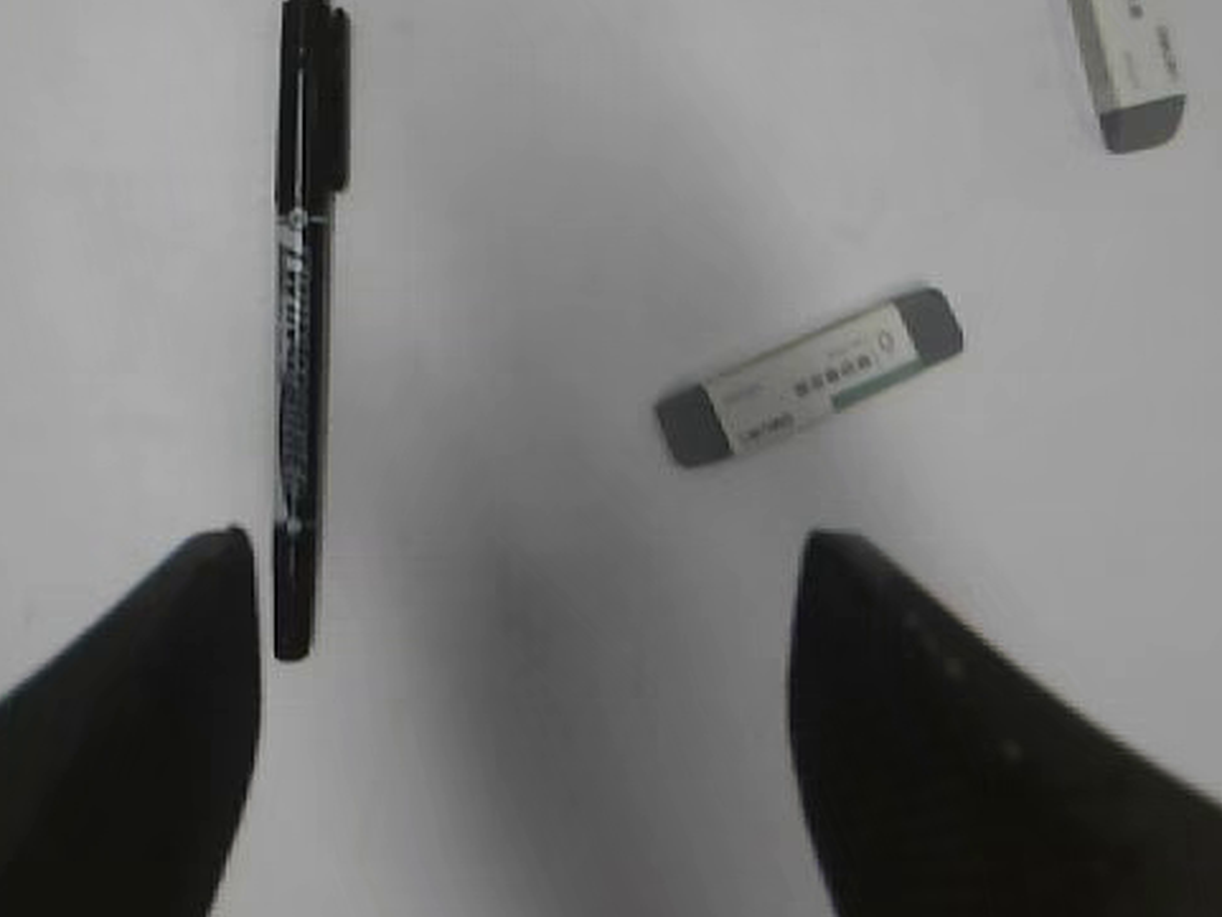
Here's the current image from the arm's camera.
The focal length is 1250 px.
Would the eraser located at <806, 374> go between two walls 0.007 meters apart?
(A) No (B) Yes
(A)
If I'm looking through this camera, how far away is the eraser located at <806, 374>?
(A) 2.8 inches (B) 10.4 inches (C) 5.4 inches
(B)
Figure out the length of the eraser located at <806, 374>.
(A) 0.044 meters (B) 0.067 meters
(B)
